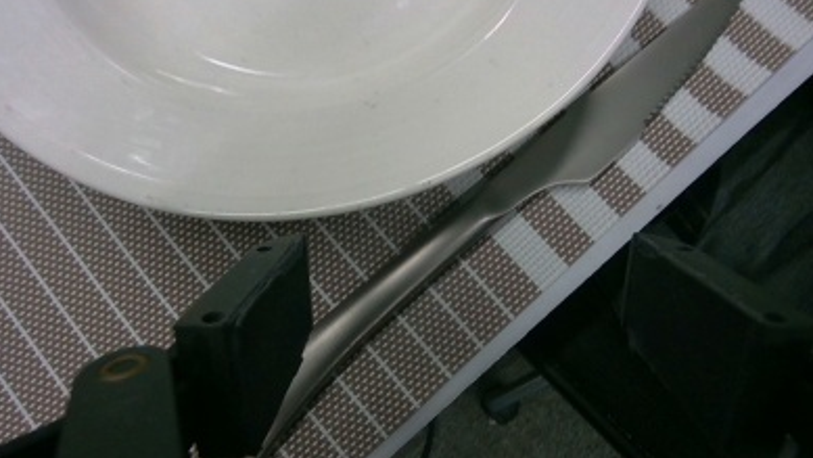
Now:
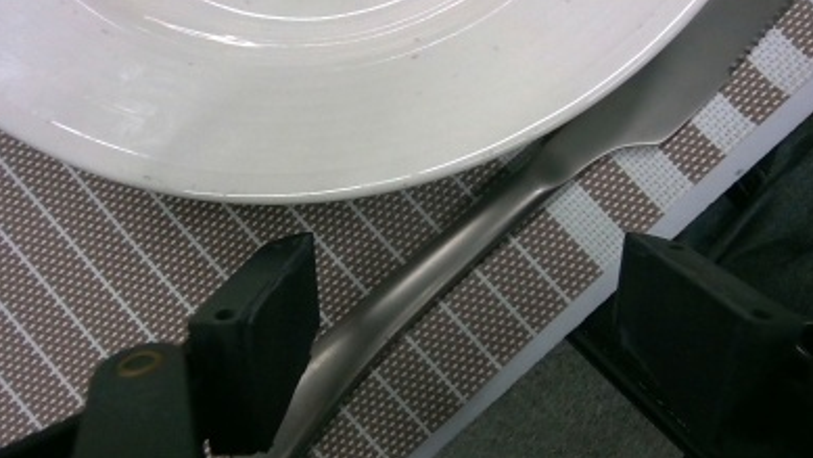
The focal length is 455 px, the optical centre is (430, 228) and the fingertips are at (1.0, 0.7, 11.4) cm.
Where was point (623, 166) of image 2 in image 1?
[559, 200]
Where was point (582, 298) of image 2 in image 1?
[524, 314]
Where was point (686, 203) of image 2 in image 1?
[614, 233]
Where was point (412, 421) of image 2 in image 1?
[371, 424]
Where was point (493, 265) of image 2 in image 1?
[446, 284]
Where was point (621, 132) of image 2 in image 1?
[556, 171]
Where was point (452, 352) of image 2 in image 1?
[408, 361]
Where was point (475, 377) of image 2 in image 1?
[428, 384]
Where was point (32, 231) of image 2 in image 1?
[37, 238]
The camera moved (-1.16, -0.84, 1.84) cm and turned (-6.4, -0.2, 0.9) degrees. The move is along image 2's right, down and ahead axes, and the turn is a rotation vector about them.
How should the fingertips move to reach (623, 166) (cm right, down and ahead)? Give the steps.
Match in image 1: (559, 200)
Lens distortion: small
Without the rotation = (559, 200) rotated by (6.4, 0.2, -0.9) degrees = (562, 146)
Shift in x = 562 - 623 = -61 px
Pixels from centre = 562 - 430 = 132 px
Depth = (focal length * move right - pixels from centre * move ahead) / shift = (455 * (-1.16) - 132 * 1.84) / (-61) = (-527.8 - 242.88) / (-61) = -770.68 / (-61) = 12.6 cm
Right of the camera = (x - centre x) * depth / focal length = (623 - 430) * 12.6 / 455 = 5.3 cm
Down from the camera = (y - centre y) * depth / focal length = (166 - 228) * 12.6 / 455 = -1.7 cm
From the fingertips = (right, down, depth) - fingertips = (5.3, -1.7, 12.6) - (1.0, 0.7, 11.4) = (4.3, -2.4, 1.2) cm
Between the fingers? no
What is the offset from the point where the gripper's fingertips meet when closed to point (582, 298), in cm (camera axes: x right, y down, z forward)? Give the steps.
Match in image 1: (524, 314)
Lens distortion: small
Without the rotation = (524, 314) rotated by (6.4, 0.2, -0.9) degrees = (525, 261)
Shift in x = 525 - 582 = -57 px
Pixels from centre = 525 - 430 = 95 px
Depth = (focal length * move right - pixels from centre * move ahead) / shift = (455 * (-1.16) - 95 * 1.84) / (-57) = (-527.8 - 174.8) / (-57) = -702.6 / (-57) = 12.3 cm
Right of the camera = (x - centre x) * depth / focal length = (582 - 430) * 12.3 / 455 = 4.1 cm
Down from the camera = (y - centre y) * depth / focal length = (298 - 228) * 12.3 / 455 = 1.9 cm
From the fingertips = (right, down, depth) - fingertips = (4.1, 1.9, 12.3) - (1.0, 0.7, 11.4) = (3.1, 1.2, 0.9) cm
Between the fingers? maybe
